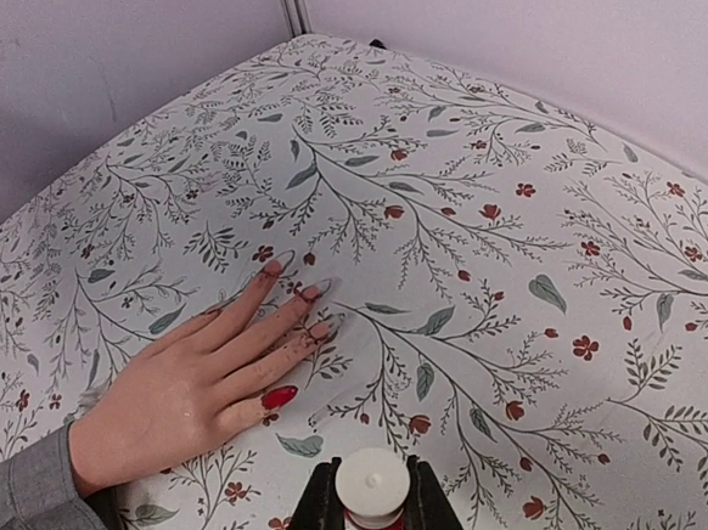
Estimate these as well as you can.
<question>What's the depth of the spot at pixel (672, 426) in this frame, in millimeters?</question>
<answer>The depth is 175 mm.</answer>
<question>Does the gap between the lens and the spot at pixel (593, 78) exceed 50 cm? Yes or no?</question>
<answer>no</answer>
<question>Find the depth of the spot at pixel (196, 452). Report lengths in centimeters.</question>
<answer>Looks like 20.7 cm.</answer>
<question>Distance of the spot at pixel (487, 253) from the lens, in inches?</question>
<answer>Its depth is about 10.9 in.</answer>
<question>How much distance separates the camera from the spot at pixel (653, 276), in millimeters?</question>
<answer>237 mm, roughly.</answer>
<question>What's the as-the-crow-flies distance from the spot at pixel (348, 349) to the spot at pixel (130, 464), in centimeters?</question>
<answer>Best guess: 15.0 cm.</answer>
